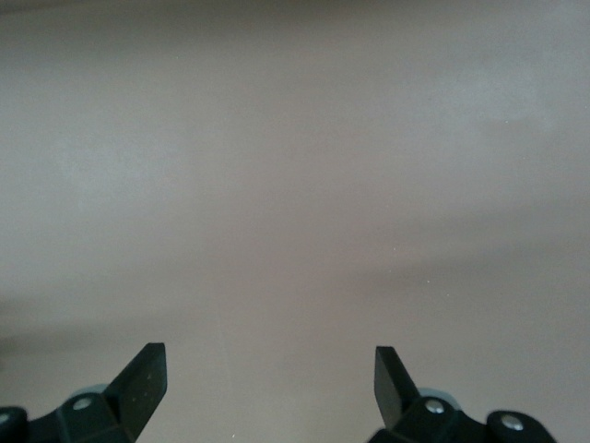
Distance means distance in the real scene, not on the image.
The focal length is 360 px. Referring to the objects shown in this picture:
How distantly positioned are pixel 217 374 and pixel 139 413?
518 millimetres

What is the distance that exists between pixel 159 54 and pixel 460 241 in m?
0.555

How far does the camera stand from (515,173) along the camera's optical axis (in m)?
0.567

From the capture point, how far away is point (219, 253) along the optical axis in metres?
0.575

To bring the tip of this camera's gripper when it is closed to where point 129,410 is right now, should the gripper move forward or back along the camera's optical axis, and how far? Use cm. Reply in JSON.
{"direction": "back", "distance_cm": 4.6}

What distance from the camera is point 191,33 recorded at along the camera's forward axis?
532 millimetres

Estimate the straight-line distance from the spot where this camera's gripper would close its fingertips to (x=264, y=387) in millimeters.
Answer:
495

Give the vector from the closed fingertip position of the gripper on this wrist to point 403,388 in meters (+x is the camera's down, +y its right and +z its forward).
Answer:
(-0.006, 0.045, -0.049)

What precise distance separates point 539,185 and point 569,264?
14.3 cm

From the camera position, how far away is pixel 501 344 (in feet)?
1.979

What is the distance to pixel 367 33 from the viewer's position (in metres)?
0.537

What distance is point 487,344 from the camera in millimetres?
603

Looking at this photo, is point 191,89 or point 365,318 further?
point 365,318

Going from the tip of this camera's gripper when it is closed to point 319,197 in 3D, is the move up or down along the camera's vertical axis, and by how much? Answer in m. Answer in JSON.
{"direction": "up", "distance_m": 0.099}

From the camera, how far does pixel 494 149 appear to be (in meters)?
0.562

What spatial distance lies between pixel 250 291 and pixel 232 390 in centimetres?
17.9

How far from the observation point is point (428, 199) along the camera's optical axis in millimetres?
570

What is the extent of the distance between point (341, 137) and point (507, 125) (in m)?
0.263

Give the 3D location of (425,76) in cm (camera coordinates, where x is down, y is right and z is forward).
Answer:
(-22.6, 19.7, 54.6)

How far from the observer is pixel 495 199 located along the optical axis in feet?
1.877

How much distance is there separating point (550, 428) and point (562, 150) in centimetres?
48.1

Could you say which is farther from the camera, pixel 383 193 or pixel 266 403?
pixel 266 403

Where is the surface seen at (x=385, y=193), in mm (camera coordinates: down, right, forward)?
(-47, 140, 567)

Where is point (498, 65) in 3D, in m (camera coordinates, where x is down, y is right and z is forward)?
(-0.243, 0.311, 0.546)

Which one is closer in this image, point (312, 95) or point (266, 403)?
point (312, 95)
